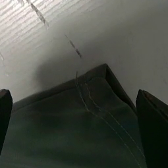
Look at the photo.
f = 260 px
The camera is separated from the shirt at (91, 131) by 192 millimeters.
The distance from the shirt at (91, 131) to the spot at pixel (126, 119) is 27 millimeters.
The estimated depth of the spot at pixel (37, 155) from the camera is 203 millimeters.
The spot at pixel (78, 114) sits 187 millimeters from the camera.
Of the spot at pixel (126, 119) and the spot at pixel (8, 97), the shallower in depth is the spot at pixel (8, 97).
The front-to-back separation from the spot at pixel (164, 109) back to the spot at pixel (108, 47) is 55 millimeters.
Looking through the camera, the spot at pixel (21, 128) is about 195 millimeters away.
